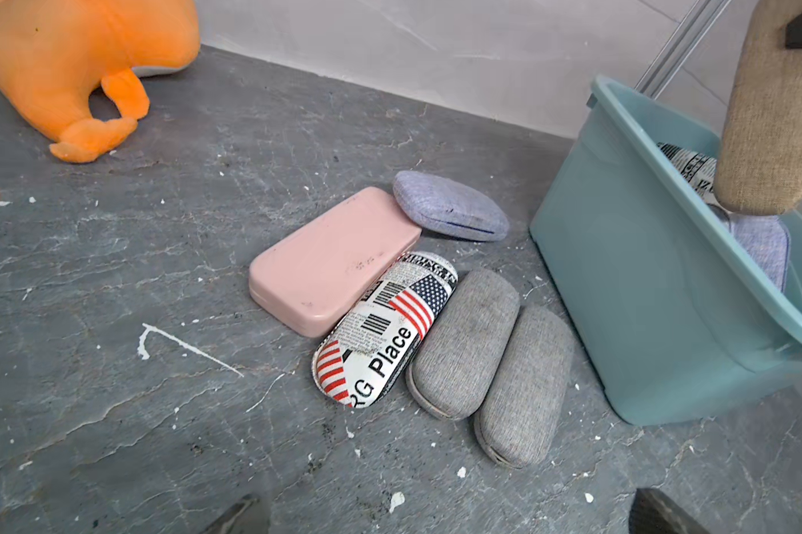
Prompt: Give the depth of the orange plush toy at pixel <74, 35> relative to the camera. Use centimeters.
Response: The camera sees the orange plush toy at pixel <74, 35> at a depth of 30.2 cm.

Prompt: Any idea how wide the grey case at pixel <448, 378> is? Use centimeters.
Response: The width across the grey case at pixel <448, 378> works out to 6.0 cm.

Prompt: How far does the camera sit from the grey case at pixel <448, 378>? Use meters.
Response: The camera is separated from the grey case at pixel <448, 378> by 0.280 m.

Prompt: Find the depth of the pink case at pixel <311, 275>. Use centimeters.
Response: The pink case at pixel <311, 275> has a depth from the camera of 28.9 cm.

